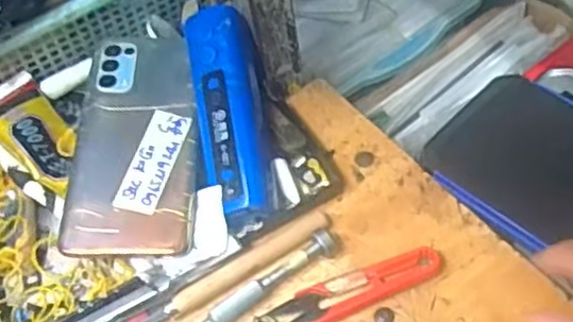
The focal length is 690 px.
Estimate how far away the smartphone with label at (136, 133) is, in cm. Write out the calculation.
Endpoints: (128, 39), (127, 257)
Actual size ≈ 13.1 cm
Size in the image = √((128 - 127)² + (257 - 39)²) = 218 px
Depth = focal length × actual size / size in the image = 690 × 13.1 / 218 = 41.5 cm
